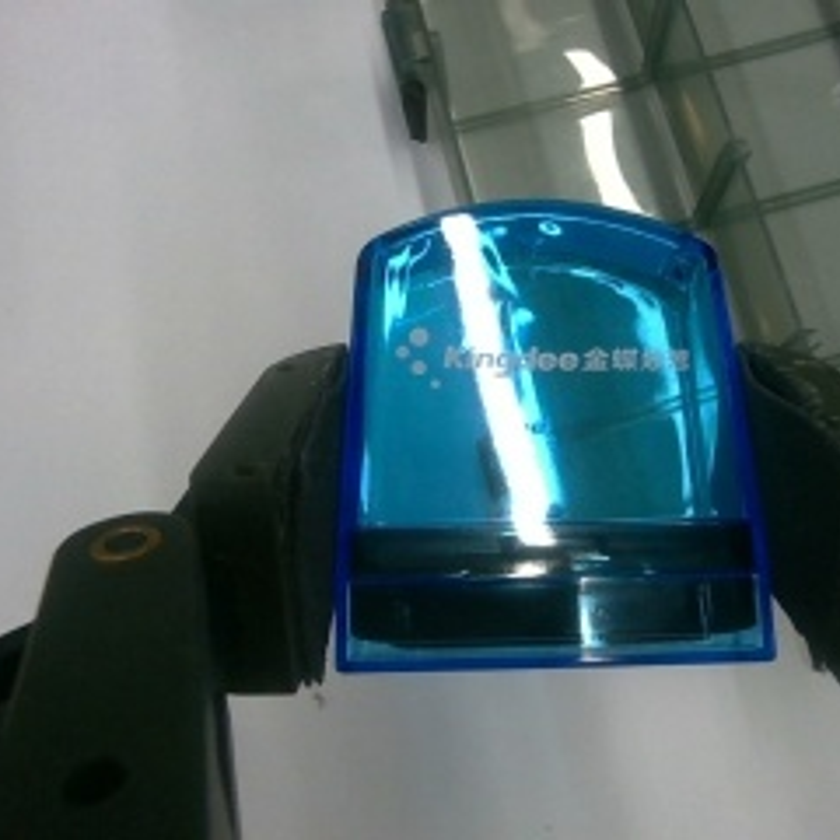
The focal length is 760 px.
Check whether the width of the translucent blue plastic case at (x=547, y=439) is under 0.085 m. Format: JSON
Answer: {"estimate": true}
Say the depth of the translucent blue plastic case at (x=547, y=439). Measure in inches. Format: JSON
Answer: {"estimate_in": 3.4}
